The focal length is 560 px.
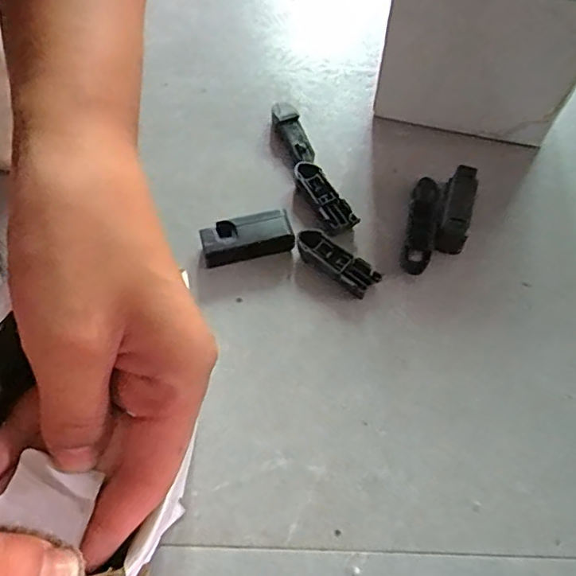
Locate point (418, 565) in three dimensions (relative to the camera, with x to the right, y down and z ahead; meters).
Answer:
(0.065, 0.139, 0.280)

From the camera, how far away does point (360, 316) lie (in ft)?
1.140

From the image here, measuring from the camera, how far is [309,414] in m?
0.316

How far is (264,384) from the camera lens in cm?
32.3

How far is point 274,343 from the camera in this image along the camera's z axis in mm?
334

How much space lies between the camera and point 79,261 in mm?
166

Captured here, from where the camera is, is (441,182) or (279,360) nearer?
(279,360)

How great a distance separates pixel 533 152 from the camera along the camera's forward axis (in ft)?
1.350

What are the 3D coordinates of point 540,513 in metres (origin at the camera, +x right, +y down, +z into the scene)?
(0.133, 0.118, 0.293)

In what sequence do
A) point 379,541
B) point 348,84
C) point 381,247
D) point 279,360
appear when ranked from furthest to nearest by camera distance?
point 348,84, point 381,247, point 279,360, point 379,541

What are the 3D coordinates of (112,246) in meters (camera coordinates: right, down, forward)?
(-0.054, -0.013, 0.172)

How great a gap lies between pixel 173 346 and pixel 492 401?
0.219 m

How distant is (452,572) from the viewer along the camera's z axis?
278 millimetres

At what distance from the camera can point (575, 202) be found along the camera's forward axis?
39.8cm

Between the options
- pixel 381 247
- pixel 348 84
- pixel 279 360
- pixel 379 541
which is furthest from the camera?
pixel 348 84

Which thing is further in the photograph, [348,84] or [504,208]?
[348,84]

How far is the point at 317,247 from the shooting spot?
355 mm

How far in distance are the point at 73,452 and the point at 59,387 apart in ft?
0.096

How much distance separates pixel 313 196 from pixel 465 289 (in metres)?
0.117

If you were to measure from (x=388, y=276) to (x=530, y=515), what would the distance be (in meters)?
0.154

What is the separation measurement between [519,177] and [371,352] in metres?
0.179

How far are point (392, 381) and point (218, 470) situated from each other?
0.111 meters

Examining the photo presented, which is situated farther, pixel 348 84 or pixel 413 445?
pixel 348 84
